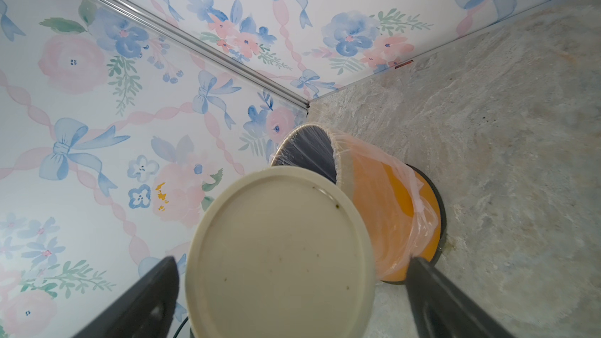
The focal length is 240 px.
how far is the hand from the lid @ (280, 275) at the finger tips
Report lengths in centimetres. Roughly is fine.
1

